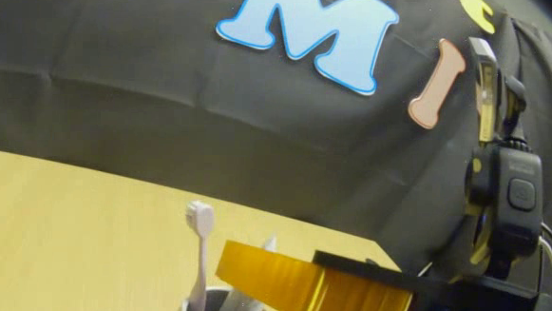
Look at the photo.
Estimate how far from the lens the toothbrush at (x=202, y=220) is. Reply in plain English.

From the lens, the toothbrush at (x=202, y=220) is about 6.8 in away.

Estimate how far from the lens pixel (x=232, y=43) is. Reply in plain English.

From the lens, pixel (x=232, y=43) is about 23.9 in away.

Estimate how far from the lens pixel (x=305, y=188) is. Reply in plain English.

From the lens, pixel (x=305, y=188) is about 30.8 in away.

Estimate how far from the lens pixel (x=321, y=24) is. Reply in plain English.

From the lens, pixel (x=321, y=24) is about 26.2 in away.

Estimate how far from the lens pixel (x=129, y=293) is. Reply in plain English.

From the lens, pixel (x=129, y=293) is about 10.9 in away.

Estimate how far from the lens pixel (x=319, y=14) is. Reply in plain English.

From the lens, pixel (x=319, y=14) is about 25.9 in away.

